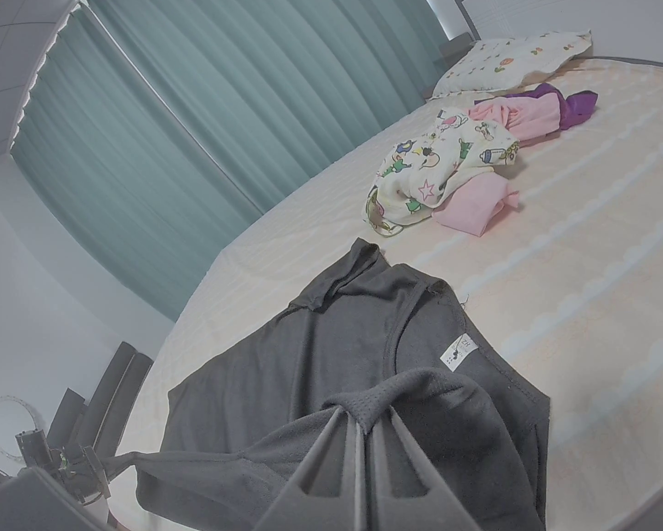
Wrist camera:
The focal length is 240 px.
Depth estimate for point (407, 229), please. 35.6 centimeters
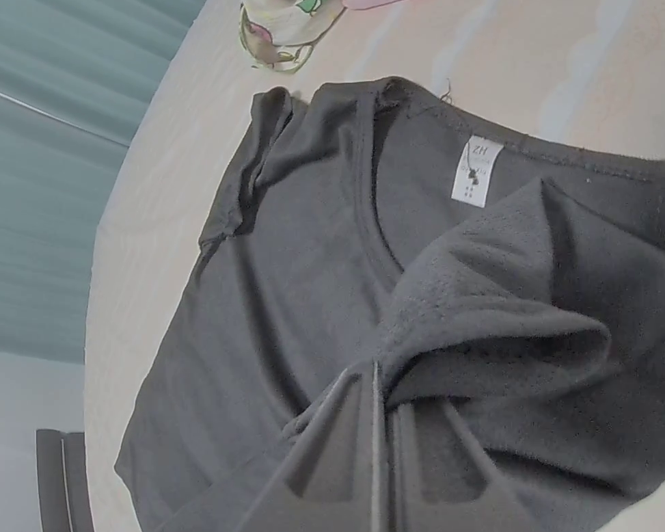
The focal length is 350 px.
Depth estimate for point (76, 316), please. 200.6 centimeters
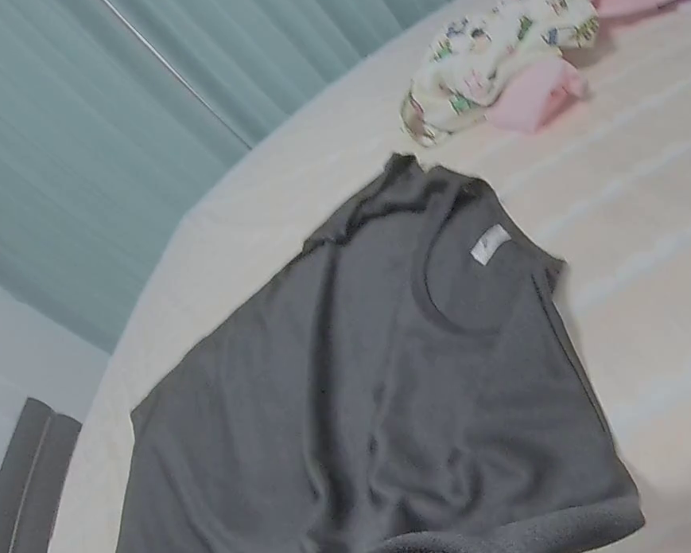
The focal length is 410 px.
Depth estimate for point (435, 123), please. 46.9 centimeters
